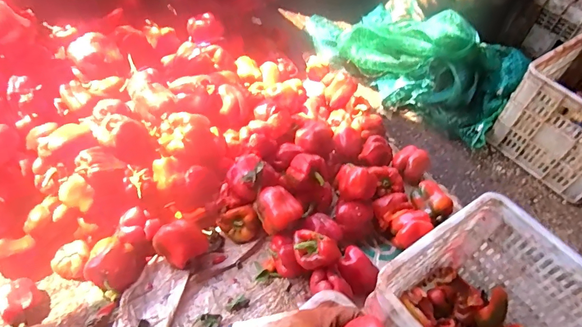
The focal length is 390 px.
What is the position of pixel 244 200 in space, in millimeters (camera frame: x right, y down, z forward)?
(-111, 87, 930)

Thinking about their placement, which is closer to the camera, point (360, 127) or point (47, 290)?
point (47, 290)

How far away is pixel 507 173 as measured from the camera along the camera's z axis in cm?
121.9

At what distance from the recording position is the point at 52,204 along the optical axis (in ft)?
2.79

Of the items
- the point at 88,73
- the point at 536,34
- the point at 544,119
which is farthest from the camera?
the point at 536,34

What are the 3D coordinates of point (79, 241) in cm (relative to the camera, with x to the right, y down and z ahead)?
(-46.6, 17.1, 86.5)

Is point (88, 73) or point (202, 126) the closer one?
point (202, 126)

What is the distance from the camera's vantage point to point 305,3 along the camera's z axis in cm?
185.9

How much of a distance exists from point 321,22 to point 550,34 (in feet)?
2.72

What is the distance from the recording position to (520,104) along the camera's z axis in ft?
3.80

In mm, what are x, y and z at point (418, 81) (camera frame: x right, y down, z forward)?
(437, -282, 1346)

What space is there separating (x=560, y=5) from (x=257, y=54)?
1.04m

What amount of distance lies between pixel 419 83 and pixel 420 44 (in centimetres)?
12.9

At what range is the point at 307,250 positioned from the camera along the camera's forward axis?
2.666 ft

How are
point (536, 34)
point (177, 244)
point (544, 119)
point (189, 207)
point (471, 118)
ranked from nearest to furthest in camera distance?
point (177, 244) < point (189, 207) < point (544, 119) < point (471, 118) < point (536, 34)

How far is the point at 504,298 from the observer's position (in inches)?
33.31

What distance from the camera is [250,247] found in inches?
37.22

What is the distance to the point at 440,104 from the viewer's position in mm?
1306

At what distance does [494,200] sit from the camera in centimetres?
76.9

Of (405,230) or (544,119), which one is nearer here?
(405,230)

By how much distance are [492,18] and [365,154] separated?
0.84 metres

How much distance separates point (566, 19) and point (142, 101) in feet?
4.60

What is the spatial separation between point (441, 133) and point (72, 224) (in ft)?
3.62
